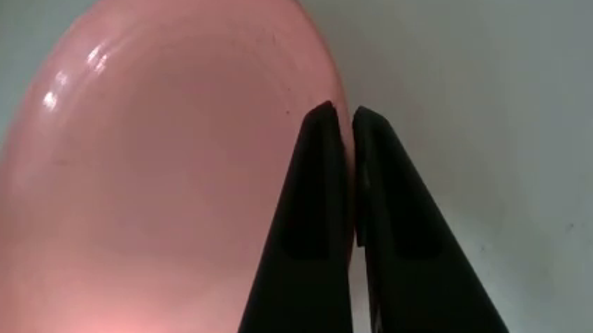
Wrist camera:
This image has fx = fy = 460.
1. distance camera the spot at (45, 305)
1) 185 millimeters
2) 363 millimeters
1
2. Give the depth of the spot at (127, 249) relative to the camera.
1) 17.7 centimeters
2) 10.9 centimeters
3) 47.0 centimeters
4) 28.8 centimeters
1
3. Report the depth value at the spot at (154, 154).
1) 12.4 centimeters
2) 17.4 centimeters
2
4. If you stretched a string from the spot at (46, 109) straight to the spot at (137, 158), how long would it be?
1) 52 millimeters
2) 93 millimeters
1
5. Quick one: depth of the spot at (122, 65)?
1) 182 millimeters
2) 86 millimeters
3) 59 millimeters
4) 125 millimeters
1
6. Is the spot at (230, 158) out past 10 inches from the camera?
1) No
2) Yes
1
